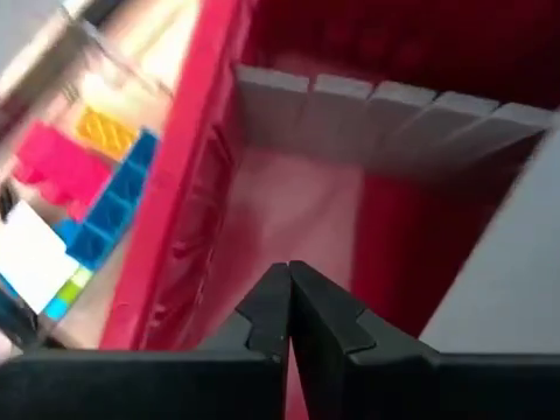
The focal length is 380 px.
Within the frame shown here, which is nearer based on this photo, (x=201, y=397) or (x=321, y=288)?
(x=201, y=397)

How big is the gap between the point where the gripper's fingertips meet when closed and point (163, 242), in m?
0.079

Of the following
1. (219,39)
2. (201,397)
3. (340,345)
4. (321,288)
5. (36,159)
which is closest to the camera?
(201,397)

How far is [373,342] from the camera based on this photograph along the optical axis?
0.062 m

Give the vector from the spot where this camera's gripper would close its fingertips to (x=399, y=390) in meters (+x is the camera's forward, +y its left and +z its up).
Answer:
(-0.067, -0.010, 0.000)

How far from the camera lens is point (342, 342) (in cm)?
6.2

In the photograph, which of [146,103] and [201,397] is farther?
[146,103]

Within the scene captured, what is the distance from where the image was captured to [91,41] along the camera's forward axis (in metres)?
0.365

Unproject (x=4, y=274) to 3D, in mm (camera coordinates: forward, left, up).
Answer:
(338, 262, -61)

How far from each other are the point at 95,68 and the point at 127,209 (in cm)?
16.1

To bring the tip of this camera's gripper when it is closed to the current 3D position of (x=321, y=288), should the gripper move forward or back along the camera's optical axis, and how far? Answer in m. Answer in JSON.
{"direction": "back", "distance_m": 0.025}

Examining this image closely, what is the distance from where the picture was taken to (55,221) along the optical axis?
1.141ft

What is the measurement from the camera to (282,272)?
0.095m

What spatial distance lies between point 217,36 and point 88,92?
0.253 metres

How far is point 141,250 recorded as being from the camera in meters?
0.164

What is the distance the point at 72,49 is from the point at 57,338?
0.290 m

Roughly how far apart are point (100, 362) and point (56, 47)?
0.414m

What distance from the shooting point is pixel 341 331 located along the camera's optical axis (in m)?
0.065

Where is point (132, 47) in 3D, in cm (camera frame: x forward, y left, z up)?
(37.4, 15.0, 16.5)

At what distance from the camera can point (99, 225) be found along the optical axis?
31.2cm

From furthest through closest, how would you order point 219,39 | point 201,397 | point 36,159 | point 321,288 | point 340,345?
point 36,159 > point 219,39 > point 321,288 > point 340,345 > point 201,397

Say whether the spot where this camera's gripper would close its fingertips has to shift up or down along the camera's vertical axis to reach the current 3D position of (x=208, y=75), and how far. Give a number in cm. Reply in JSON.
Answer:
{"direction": "up", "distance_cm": 8.2}

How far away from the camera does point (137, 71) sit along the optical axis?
373 millimetres

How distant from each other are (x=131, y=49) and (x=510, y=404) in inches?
16.54

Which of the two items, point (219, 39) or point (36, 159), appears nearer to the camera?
point (219, 39)

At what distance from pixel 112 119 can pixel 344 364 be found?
347mm

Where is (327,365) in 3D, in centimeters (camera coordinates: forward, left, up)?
(6.9, -0.8, -2.8)
